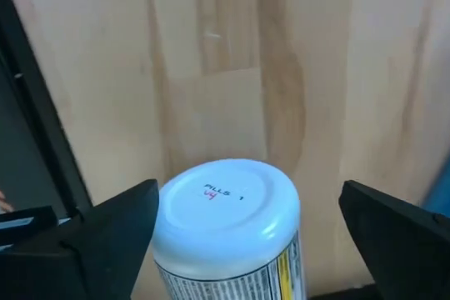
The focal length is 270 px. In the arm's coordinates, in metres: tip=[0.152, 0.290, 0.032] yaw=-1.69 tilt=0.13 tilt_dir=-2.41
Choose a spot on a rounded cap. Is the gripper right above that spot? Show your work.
Rounded cap: at (228, 225)
Where the gripper would land: (257, 195)
Error right in the picture ≈ -0.013 m
Error up in the picture ≈ -0.003 m
Picture right, in the arm's axes = (cos(yaw), sin(yaw)) = (cos(-1.69), sin(-1.69)) = (-0.119, -0.993)
Picture up, in the arm's axes = (-sin(yaw), cos(yaw)) = (0.993, -0.119)
Move = error right × picture right + error up × picture up = -0.013 × (-0.119, -0.993) + (-0.003) × (0.993, -0.119) = (-0.001, 0.013) m
Target = tip + move = (0.152, 0.290) + (-0.001, 0.013) = (0.151, 0.303) m
Length of the move = √((-0.001)² + 0.013²) = 0.013 m
Lined up (within 0.02 m)? 0.013 < 0.02, so yes
